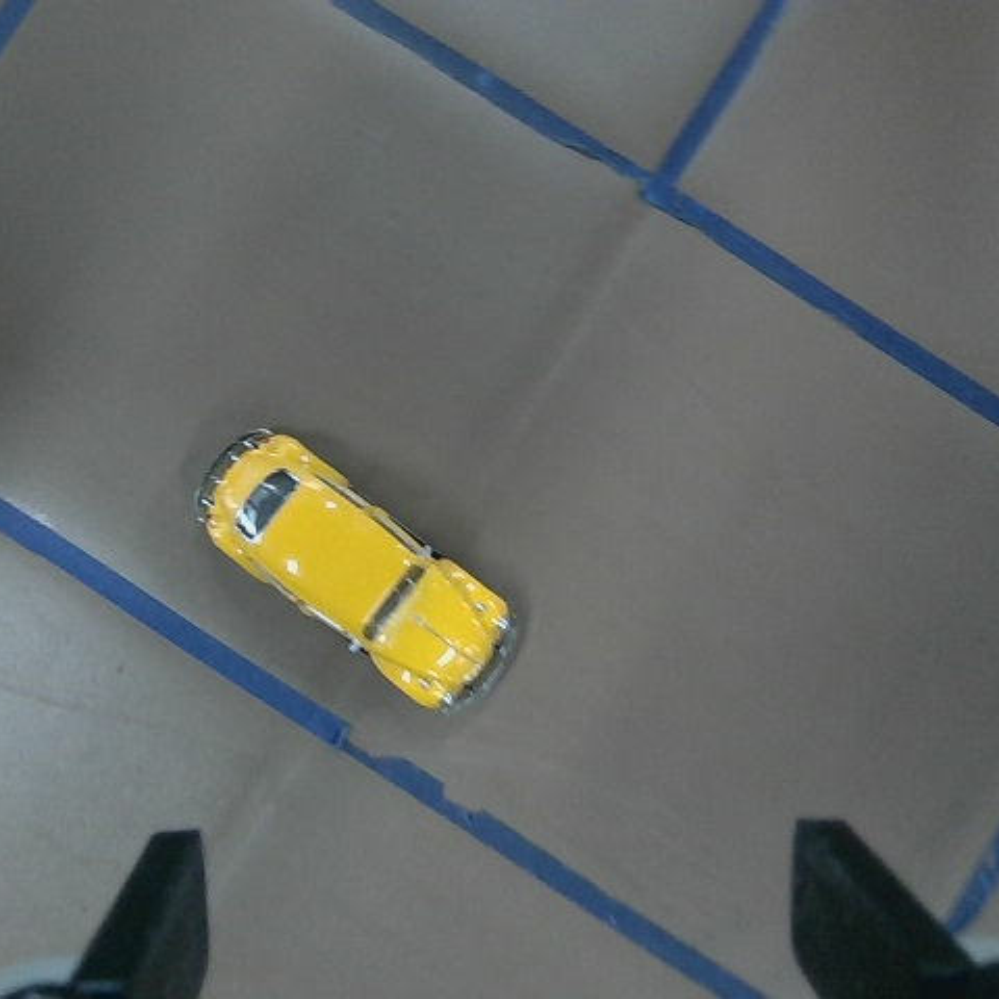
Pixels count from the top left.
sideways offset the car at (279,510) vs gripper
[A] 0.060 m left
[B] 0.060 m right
A
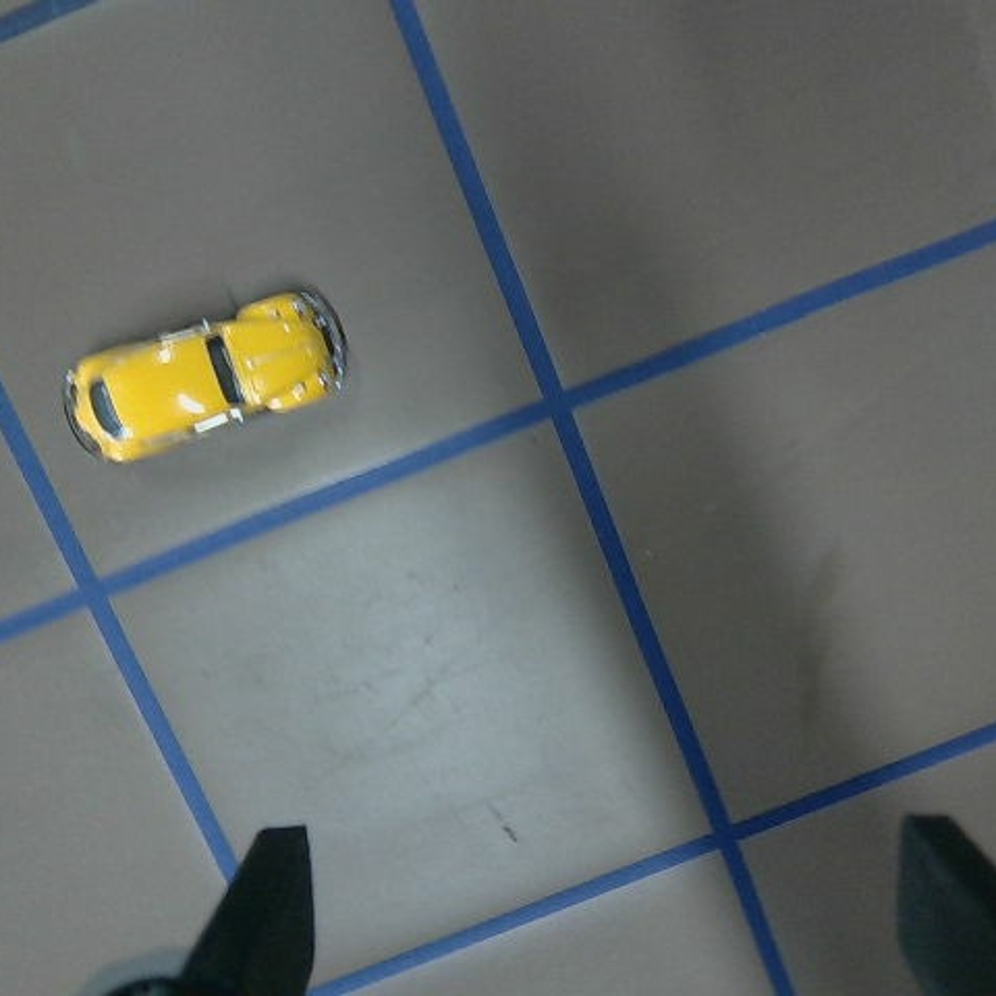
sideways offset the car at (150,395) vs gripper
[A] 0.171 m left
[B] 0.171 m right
A
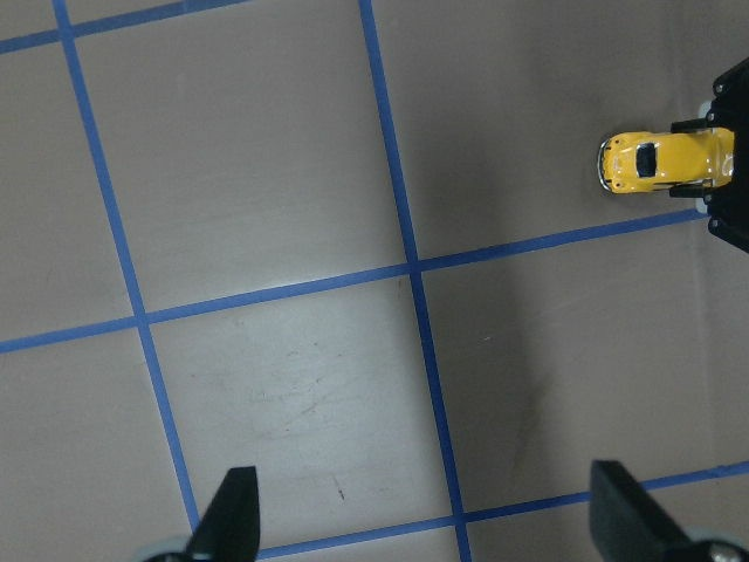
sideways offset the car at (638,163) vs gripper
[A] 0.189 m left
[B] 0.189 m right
B
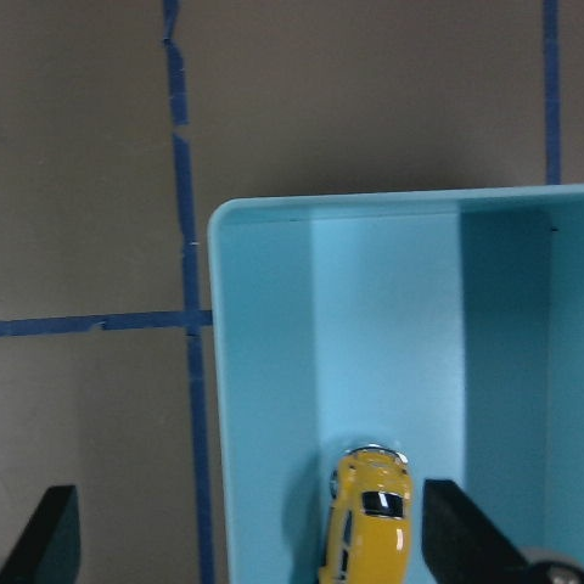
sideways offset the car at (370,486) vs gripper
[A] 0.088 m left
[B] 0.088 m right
B
